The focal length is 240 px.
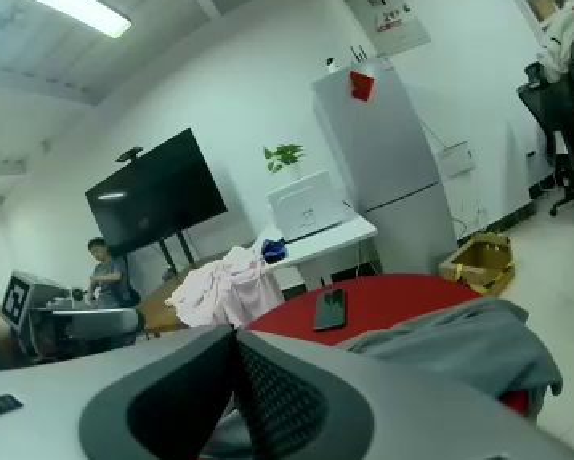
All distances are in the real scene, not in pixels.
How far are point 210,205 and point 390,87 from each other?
4.601 feet

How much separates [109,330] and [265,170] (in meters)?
1.88

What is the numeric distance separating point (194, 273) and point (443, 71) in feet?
7.12

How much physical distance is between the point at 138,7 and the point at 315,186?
202.8 cm

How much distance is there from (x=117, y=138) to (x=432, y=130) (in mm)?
2814

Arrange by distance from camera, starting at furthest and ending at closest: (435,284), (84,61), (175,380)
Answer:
(84,61) > (435,284) > (175,380)

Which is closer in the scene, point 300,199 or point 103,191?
point 300,199

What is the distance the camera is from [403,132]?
1318 mm

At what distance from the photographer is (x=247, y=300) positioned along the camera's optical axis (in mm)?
945

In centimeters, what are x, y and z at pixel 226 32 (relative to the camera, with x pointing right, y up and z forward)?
(-45.7, 173.8, 169.7)

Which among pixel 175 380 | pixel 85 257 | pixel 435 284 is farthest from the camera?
pixel 85 257

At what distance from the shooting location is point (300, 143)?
189.4 centimetres

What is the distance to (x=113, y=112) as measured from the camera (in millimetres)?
1927

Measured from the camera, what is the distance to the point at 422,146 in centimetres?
133.0

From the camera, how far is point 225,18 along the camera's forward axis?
5.454 feet

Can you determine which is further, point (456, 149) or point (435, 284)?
point (456, 149)

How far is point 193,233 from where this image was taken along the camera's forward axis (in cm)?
213.8

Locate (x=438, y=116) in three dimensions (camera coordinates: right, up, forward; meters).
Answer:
(1.126, 0.783, 1.569)

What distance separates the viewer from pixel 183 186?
1.67 metres

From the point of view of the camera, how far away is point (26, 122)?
1.55 m

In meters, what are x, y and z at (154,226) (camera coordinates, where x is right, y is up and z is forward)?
(-1.050, 0.013, 1.750)

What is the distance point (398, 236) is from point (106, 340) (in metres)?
1.54

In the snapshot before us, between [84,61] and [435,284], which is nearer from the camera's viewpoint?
[435,284]
